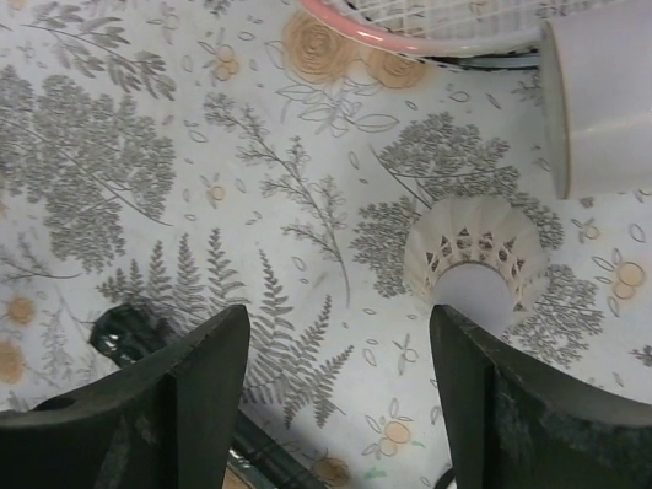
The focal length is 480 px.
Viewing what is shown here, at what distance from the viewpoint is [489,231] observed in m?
0.161

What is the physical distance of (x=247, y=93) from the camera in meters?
0.251

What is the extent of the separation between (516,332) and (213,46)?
210 millimetres

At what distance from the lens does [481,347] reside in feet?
0.341

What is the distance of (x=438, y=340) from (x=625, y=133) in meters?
0.087

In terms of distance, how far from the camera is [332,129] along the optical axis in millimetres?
239

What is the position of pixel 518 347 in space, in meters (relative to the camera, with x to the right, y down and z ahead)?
(0.090, 0.048, 0.220)

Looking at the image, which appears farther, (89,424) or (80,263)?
(80,263)

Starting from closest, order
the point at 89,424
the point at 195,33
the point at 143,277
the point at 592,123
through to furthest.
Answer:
the point at 89,424 → the point at 592,123 → the point at 195,33 → the point at 143,277

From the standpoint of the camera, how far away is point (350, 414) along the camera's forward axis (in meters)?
0.248

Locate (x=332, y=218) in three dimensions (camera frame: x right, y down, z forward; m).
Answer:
(0.003, -0.013, 0.243)

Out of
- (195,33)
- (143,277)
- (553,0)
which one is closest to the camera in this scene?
(553,0)

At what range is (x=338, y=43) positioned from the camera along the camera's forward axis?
23.5cm

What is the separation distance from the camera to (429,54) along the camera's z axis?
0.207 meters

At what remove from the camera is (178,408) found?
0.293ft

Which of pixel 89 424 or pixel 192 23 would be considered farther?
pixel 192 23

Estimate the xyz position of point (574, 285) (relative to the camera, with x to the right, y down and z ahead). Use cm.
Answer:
(11.1, 1.8, 21.1)

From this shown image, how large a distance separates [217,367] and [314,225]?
0.137m

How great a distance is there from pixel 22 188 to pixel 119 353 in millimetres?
129

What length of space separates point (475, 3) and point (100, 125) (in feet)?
0.693

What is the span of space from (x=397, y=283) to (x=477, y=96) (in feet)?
0.309

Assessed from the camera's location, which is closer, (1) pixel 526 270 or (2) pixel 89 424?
(2) pixel 89 424

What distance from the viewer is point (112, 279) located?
0.940ft
